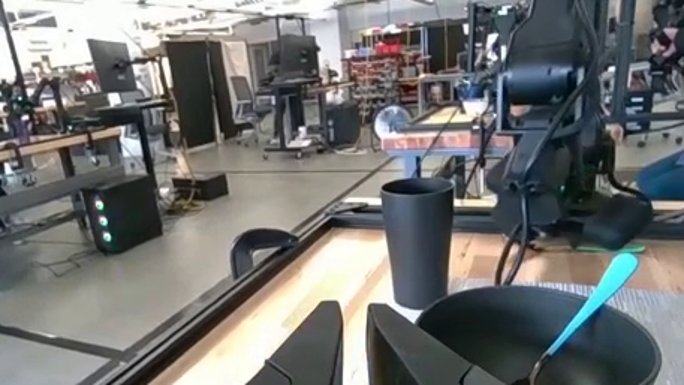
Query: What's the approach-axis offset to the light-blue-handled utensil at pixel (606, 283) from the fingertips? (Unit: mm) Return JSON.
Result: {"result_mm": 218}
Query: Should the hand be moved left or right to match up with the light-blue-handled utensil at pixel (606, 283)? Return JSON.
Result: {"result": "right"}
